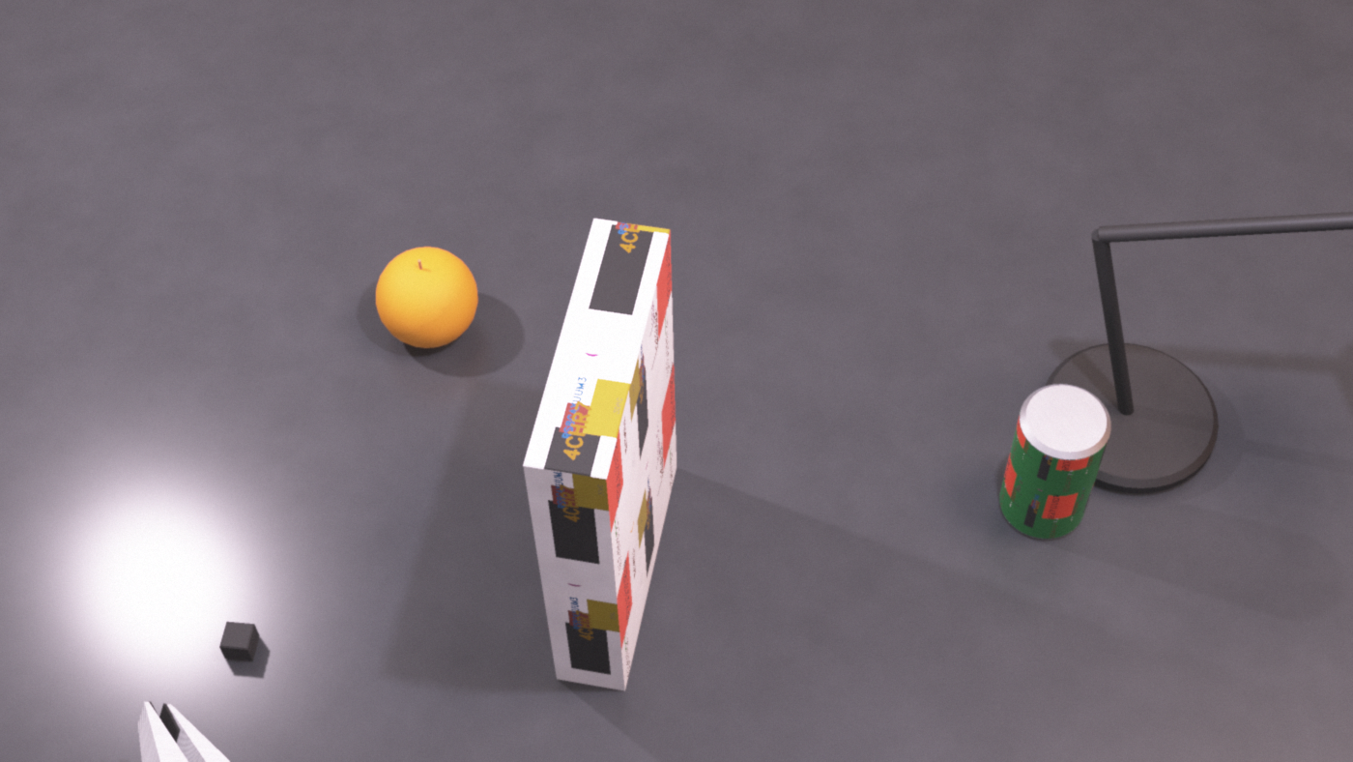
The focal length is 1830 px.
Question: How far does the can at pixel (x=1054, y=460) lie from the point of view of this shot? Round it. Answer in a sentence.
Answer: The distance from the camera to the can at pixel (x=1054, y=460) is 1.3m.

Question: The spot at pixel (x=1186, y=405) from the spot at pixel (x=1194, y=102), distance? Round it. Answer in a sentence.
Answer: The spot at pixel (x=1186, y=405) and the spot at pixel (x=1194, y=102) are 0.4m apart.

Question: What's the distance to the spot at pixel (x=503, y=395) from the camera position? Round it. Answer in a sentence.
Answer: Measured from the camera, the spot at pixel (x=503, y=395) is 1.5m away.

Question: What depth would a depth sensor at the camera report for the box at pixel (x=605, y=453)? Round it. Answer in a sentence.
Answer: In camera coordinates, the box at pixel (x=605, y=453) has a depth of 1.1m.

